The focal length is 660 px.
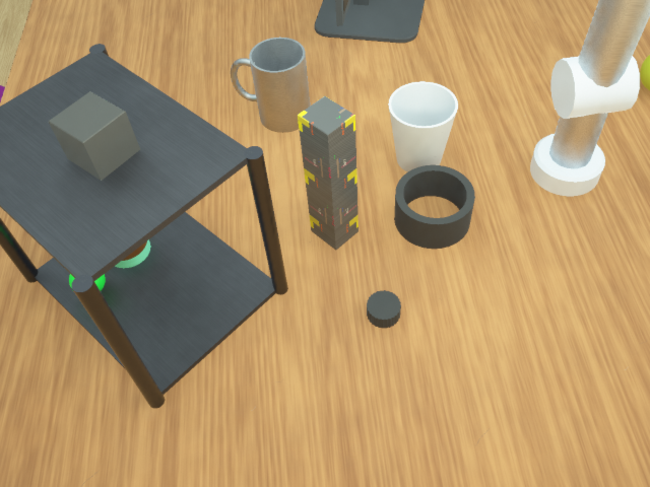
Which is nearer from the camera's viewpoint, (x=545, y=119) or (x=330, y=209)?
(x=330, y=209)

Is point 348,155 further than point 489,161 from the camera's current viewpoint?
No

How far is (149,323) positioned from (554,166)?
52.8cm

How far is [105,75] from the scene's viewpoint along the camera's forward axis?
68.0 cm

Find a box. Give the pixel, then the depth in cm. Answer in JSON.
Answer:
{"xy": [330, 170], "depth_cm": 69.7}

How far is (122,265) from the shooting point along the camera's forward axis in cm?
79.9

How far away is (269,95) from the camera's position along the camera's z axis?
2.926ft

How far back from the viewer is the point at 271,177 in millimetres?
892

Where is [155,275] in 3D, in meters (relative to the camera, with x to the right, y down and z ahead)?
(-0.204, 0.039, 0.794)

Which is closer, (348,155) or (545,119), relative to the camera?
(348,155)

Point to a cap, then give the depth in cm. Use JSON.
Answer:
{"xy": [383, 308], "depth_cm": 73.4}

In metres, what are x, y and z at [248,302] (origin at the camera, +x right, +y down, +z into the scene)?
(-0.089, 0.069, 0.763)

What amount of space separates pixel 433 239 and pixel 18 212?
1.484ft

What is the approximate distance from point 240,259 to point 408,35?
48.9cm

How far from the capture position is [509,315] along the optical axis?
0.74 metres

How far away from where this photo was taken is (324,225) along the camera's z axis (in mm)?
791

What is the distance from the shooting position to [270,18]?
3.648ft

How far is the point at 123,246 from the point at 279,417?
25.8cm

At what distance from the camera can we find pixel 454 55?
3.365 ft

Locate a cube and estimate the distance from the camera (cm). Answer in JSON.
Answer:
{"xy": [94, 135], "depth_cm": 55.8}
